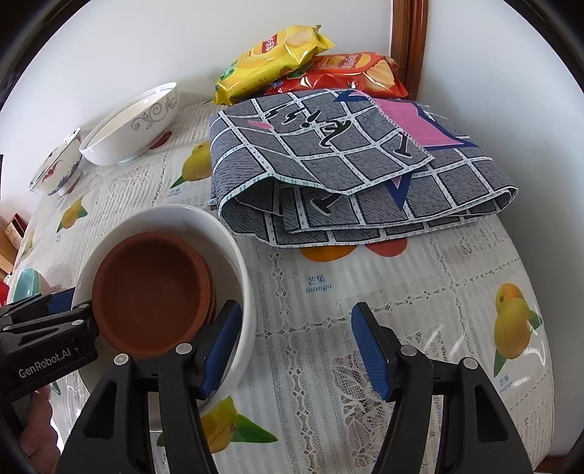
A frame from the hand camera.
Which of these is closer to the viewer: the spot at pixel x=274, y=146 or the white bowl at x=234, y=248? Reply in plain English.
Between the white bowl at x=234, y=248 and the spot at pixel x=274, y=146, the nearer to the camera turns out to be the white bowl at x=234, y=248.
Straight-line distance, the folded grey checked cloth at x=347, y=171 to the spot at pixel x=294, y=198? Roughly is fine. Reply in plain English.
Going straight from the folded grey checked cloth at x=347, y=171 to the spot at pixel x=294, y=198 covers 5 centimetres.
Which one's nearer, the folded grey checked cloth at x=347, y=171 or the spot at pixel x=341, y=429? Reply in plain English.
Of the folded grey checked cloth at x=347, y=171 and the spot at pixel x=341, y=429, the lower depth value goes to the spot at pixel x=341, y=429.
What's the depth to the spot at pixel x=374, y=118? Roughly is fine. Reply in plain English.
From where the picture was taken, the spot at pixel x=374, y=118 is about 19 centimetres away.
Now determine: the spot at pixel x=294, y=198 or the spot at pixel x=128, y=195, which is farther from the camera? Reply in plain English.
Of the two, the spot at pixel x=294, y=198 and the spot at pixel x=128, y=195, the farther is the spot at pixel x=128, y=195.
